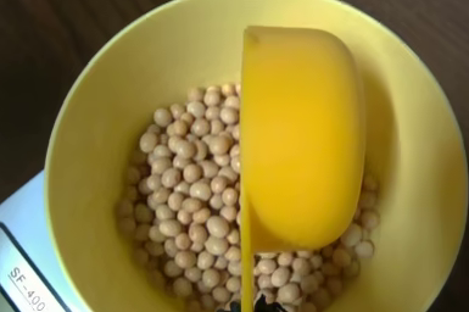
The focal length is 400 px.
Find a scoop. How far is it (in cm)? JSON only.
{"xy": [301, 96], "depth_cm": 9.5}
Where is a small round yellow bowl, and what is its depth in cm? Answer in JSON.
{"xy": [174, 53], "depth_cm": 13.5}
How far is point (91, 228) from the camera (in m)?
0.123
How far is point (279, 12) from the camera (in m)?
0.128
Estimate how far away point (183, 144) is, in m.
0.142
